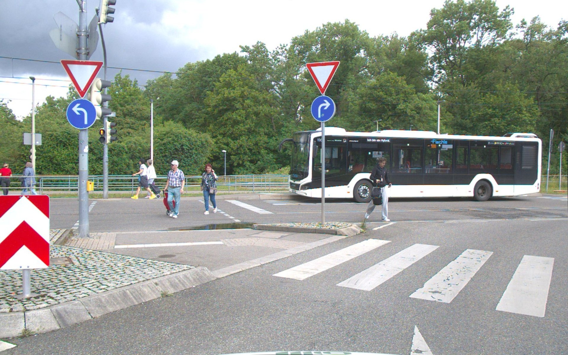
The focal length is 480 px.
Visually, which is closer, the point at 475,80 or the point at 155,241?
the point at 155,241

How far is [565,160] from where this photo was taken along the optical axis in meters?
55.3

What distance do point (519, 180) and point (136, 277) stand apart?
21006 millimetres

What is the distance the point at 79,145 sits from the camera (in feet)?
115

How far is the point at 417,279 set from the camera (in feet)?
22.0

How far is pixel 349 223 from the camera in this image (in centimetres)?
1183

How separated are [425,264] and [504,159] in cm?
1757

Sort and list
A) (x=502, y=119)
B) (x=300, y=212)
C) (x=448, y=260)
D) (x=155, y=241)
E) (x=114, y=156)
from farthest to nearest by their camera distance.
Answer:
(x=502, y=119) → (x=114, y=156) → (x=300, y=212) → (x=155, y=241) → (x=448, y=260)

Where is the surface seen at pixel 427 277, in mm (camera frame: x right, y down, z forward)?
(1990, 1407, 6820)

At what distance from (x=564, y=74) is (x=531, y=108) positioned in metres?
14.4

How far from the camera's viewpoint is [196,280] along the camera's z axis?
6.31m

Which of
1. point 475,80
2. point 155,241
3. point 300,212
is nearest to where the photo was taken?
point 155,241

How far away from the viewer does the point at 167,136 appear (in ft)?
137

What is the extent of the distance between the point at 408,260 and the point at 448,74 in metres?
74.5

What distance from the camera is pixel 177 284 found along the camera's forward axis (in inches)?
236

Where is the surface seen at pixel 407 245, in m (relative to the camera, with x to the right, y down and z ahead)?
(2.38, 1.34, 9.54)

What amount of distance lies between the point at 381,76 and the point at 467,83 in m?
36.8

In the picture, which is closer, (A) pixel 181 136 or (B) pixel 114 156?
(B) pixel 114 156

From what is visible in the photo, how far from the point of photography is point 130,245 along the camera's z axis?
9.03 meters

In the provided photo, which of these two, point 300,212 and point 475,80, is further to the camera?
point 475,80

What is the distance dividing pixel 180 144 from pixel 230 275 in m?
35.7

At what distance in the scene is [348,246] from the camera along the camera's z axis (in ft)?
30.3

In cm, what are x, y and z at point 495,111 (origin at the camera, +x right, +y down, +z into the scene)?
(2351, -683, 5432)
